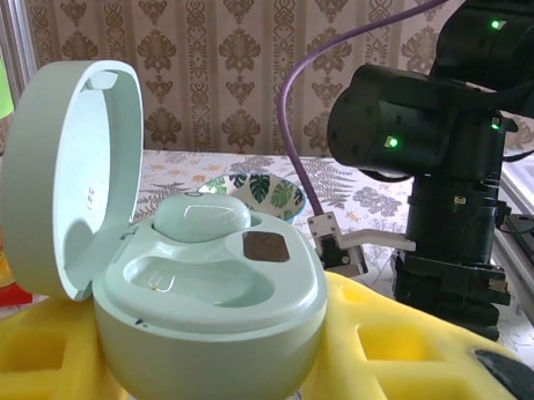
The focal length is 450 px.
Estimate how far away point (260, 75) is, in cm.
74.3
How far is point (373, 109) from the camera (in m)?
0.29
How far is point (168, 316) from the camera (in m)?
0.06
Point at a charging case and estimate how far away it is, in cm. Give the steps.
Position in the image: (207, 289)
Edges: (13, 115), (294, 391)
Span in the image = √((294 − 13)² + (391 − 115)²) = 394 px
Actual span ≈ 5.8 cm
Distance from the camera = focal length × actual span / span in the image = 450 × 5.8 / 394 = 6.6 cm
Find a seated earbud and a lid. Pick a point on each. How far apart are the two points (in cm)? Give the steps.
Seated earbud: at (190, 216), depth ≈ 9.2 cm
Lid: at (74, 141), depth ≈ 8.7 cm
Offset in the image plane ≈ 2.7 cm
Depth offset = 9.2 − 8.7 = 0.5 cm
Straight-line distance = √(offset in the image plane² + depth offset²) = √(2.7² + 0.5²) = 2.7 cm
